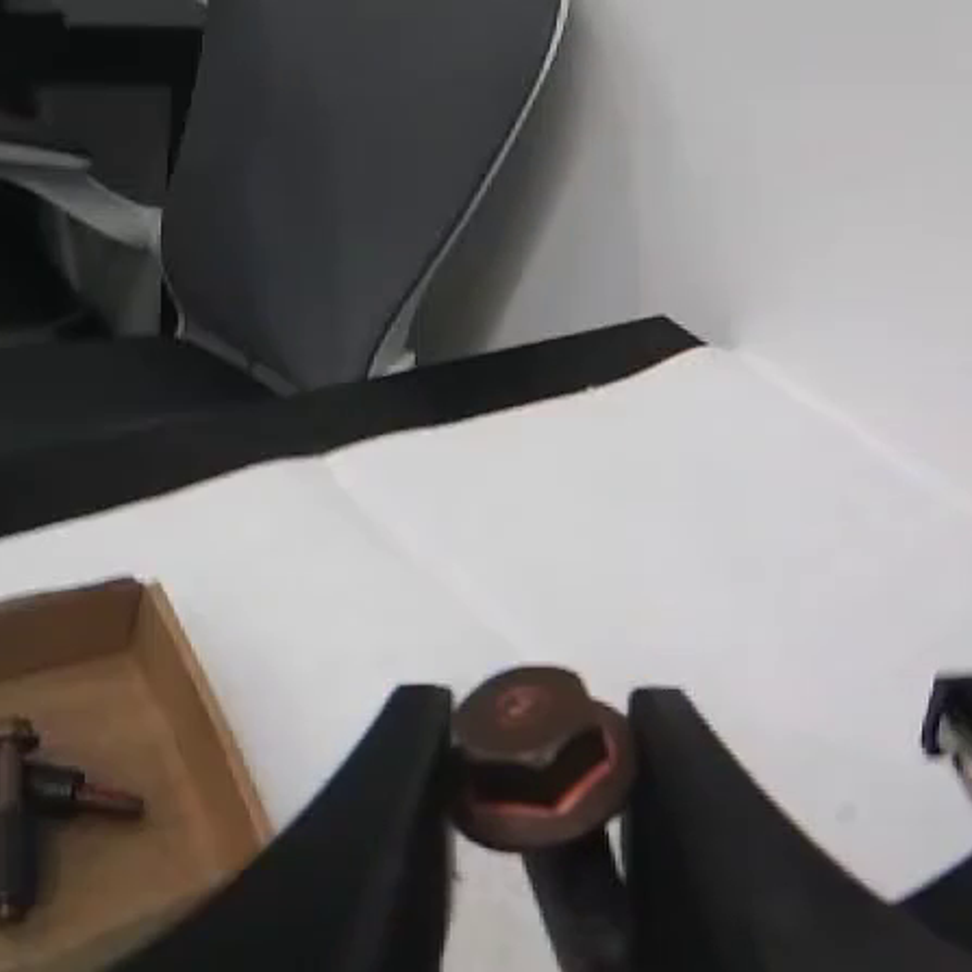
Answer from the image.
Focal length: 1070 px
What does the copper bolt measure across? 1.6 cm
